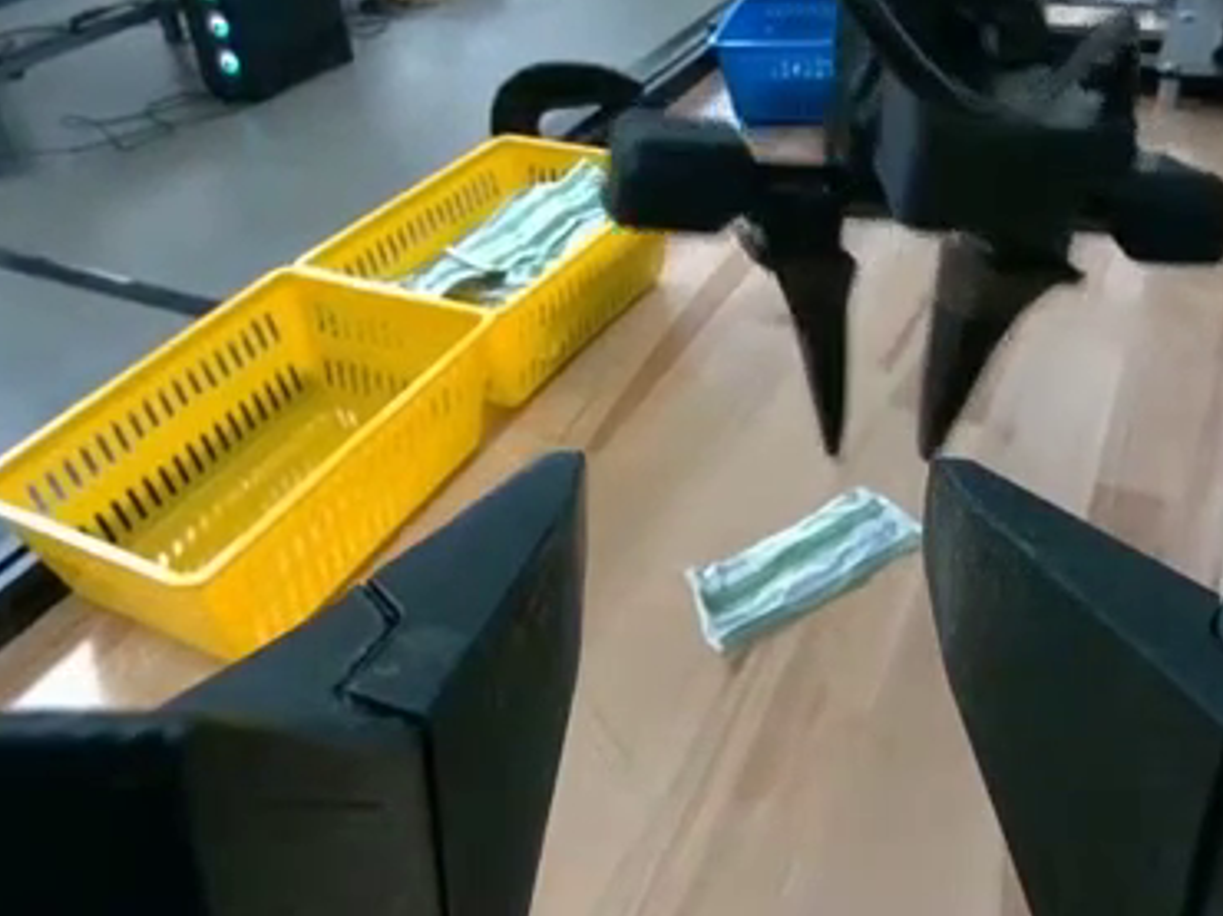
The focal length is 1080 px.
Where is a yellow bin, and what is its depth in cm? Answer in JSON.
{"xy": [226, 477], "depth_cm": 42.5}
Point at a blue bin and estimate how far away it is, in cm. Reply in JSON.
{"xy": [755, 57], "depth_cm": 66.9}
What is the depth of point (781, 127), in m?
0.695
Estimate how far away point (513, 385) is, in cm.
44.4
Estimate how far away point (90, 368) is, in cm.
216.7
